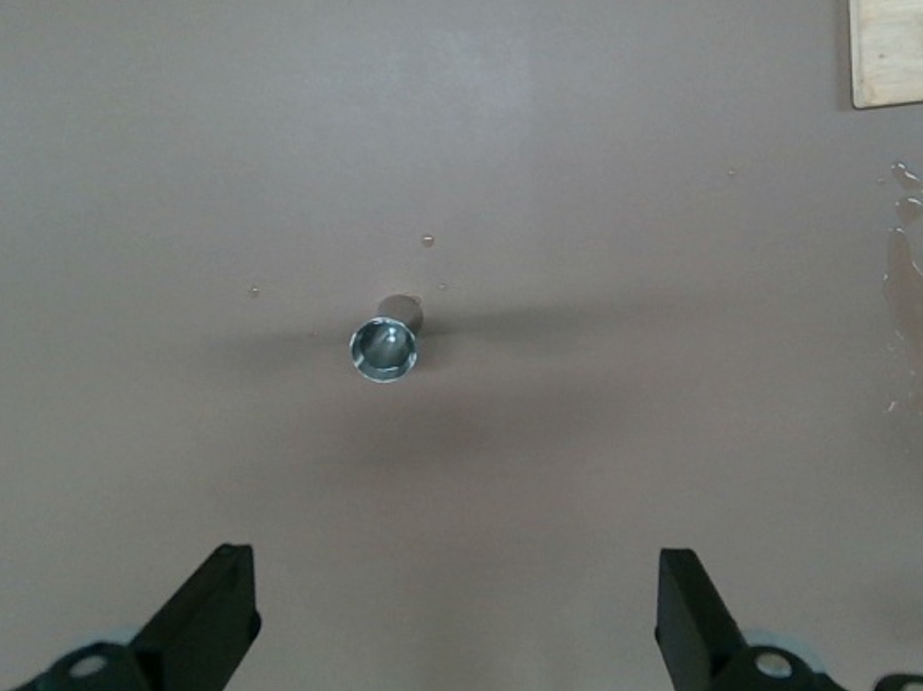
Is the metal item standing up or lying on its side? It is standing upright.
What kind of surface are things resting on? A smooth, plain grey surface
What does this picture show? A small shiny metal cup stands on a plain grey surface with drops of liquid around it, with two black gripper fingers at the bottom and the corner of a light wooden piece at the top right.
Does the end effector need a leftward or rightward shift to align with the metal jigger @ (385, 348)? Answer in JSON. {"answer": "left"}
